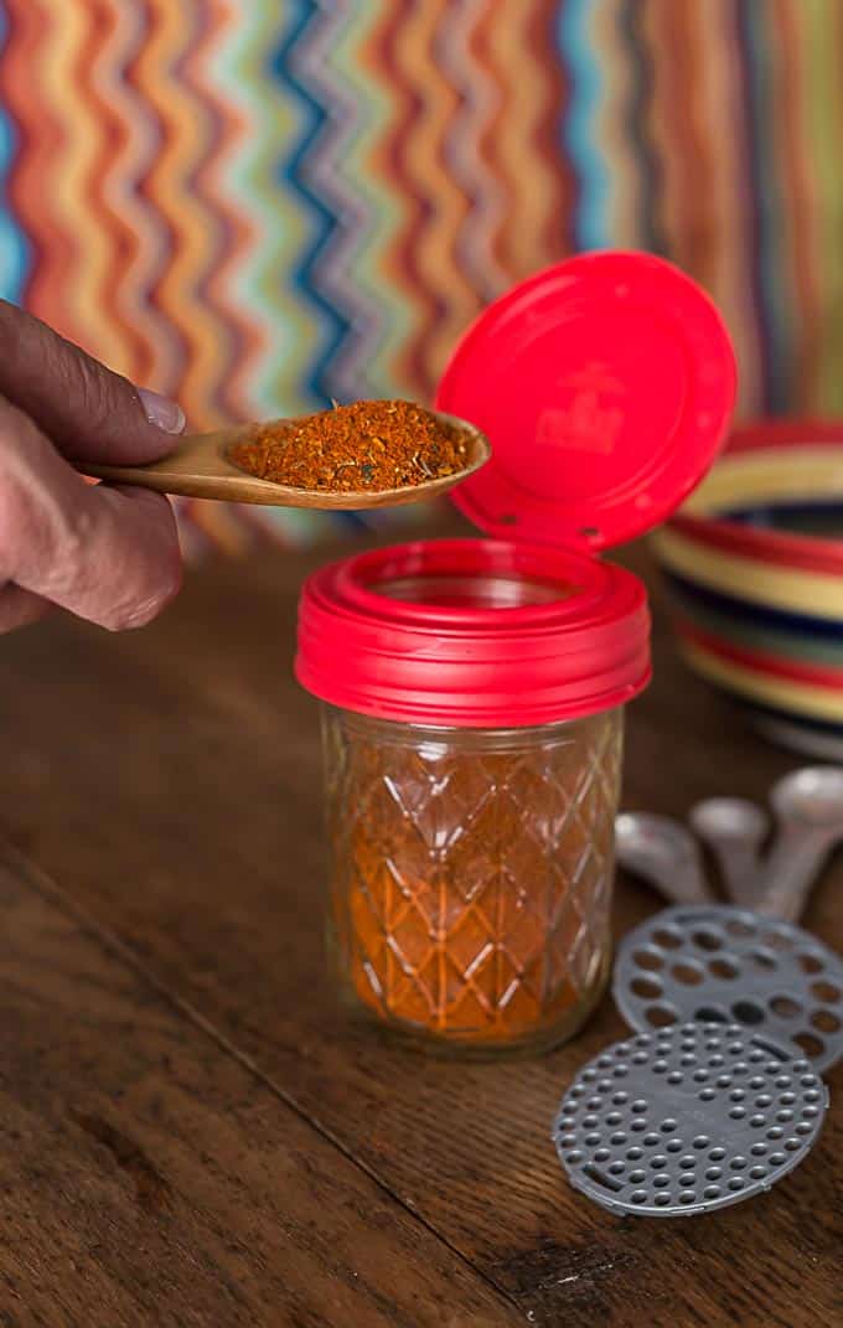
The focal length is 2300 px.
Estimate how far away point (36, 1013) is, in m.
0.51
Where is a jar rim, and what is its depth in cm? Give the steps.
Pixel: (474, 637)
Endpoints: (299, 635), (647, 640)
Apparent size = √((647 - 299)² + (640 - 635)²) = 348 px
Real size ≈ 7.2 cm
Depth = focal length × real size / apparent size = 2300 × 7.2 / 348 = 47.6 cm
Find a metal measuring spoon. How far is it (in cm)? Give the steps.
Pixel: (733, 842)
Endpoints: (719, 799), (751, 904)
Apparent size = √((751 - 719)² + (904 - 799)²) = 110 px
Real size ≈ 2.8 cm
Depth = focal length × real size / apparent size = 2300 × 2.8 / 110 = 58.5 cm
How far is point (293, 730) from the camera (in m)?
0.66
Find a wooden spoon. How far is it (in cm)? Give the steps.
Pixel: (238, 485)
Endpoints: (78, 469), (472, 473)
Apparent size = √((472 - 78)² + (473 - 469)²) = 394 px
Real size ≈ 8.2 cm
Depth = focal length × real size / apparent size = 2300 × 8.2 / 394 = 47.9 cm
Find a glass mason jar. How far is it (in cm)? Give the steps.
Pixel: (472, 784)
Endpoints: (472, 541), (472, 1050)
Apparent size = 1050 - 541 = 509 px
Real size ≈ 10.8 cm
Depth = focal length × real size / apparent size = 2300 × 10.8 / 509 = 48.8 cm
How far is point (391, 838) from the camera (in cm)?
49.2
